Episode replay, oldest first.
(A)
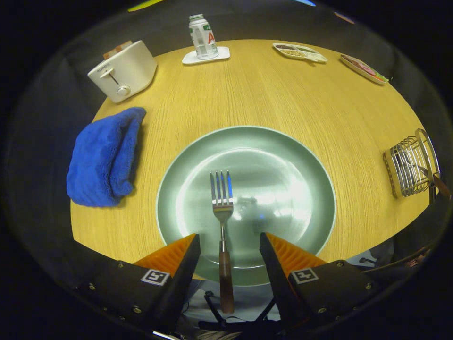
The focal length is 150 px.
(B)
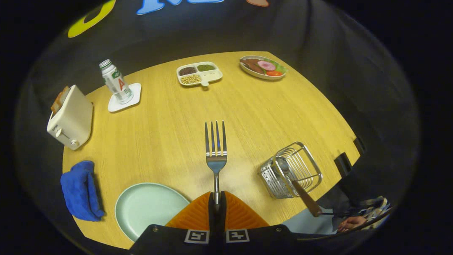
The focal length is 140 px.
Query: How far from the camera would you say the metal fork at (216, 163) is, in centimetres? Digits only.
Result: 14.5
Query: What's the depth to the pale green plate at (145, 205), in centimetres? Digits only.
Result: 19.5
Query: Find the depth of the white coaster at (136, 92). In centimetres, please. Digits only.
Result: 38.8
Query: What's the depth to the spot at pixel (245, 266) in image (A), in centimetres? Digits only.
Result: 13.7
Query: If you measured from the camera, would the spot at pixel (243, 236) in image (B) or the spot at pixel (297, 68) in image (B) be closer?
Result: spot at pixel (243, 236) in image (B)
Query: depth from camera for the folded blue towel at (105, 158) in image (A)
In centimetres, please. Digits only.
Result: 14.4
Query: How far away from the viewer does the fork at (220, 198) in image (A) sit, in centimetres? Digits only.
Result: 16.9
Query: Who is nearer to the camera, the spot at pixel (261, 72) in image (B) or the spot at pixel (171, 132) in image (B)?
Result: spot at pixel (171, 132) in image (B)
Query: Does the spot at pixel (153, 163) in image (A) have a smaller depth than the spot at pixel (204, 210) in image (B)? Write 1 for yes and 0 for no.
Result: 0
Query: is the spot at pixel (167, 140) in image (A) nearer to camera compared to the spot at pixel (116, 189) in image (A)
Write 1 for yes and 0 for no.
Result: 0
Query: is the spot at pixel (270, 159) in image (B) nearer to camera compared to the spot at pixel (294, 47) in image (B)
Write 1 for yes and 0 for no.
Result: 1
